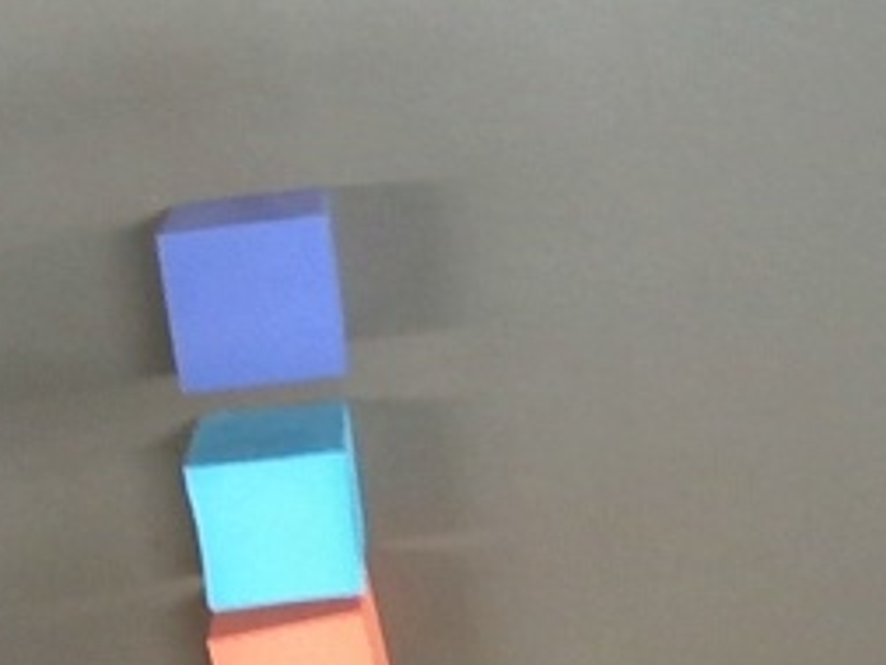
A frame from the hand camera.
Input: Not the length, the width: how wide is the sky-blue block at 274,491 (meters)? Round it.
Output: 0.06
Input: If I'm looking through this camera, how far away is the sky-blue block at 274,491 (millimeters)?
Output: 507
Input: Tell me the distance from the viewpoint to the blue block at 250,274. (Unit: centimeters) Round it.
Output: 48
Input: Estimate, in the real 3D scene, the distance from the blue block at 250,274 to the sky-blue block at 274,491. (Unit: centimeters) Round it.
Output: 8
